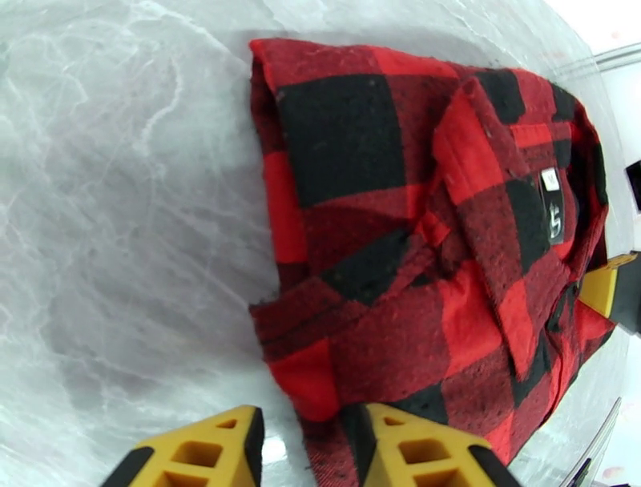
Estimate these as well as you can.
1. In relation to the plaid shirt located at <416, 265>, is the small dark label located at <553, 213> right or left in the image?
right
2. For the gripper to move toward the small dark label located at <553, 213>, is the correct image-space direction up or down?
up
